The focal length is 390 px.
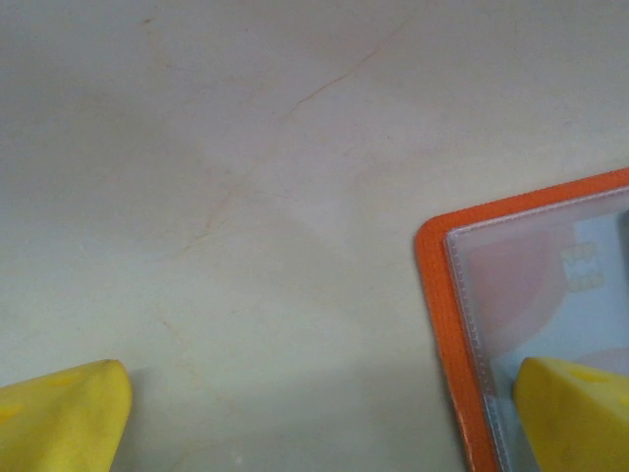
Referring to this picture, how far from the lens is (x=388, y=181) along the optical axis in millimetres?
100

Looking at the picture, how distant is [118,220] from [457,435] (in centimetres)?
10.5

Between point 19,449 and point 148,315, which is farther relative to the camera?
point 148,315

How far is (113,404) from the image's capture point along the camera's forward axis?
0.289 ft

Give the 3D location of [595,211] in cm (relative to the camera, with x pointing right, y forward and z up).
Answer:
(7.2, 9.9, 0.6)

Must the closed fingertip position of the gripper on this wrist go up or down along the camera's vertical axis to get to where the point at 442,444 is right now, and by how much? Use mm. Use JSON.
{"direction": "down", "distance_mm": 20}

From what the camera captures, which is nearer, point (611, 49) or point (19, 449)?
point (19, 449)

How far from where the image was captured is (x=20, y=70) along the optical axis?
0.330 ft

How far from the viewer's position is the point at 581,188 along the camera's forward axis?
0.099 meters

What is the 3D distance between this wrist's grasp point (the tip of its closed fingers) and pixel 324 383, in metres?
0.008

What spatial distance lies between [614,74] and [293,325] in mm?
105

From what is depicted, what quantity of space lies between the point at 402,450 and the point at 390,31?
0.109 metres

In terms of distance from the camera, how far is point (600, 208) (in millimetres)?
99

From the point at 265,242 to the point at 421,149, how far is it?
4.7cm

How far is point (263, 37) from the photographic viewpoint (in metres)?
0.100

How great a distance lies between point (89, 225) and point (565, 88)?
129 millimetres

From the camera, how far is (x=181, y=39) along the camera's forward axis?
100 millimetres

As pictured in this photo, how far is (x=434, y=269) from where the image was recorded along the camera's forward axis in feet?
0.325

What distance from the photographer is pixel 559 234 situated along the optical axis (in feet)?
0.325

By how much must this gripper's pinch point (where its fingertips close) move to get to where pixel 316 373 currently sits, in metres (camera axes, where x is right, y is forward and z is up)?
(-0.001, 0.007, -0.001)

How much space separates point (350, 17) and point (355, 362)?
0.089 meters

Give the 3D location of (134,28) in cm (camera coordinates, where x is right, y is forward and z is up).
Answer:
(-4.7, 10.0, 5.4)

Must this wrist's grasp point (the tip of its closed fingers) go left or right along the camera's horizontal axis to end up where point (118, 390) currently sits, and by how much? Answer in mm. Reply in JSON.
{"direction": "left", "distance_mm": 48}

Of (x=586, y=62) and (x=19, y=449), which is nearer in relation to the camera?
(x=19, y=449)

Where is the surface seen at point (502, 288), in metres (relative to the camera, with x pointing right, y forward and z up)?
(0.048, 0.099, -0.014)
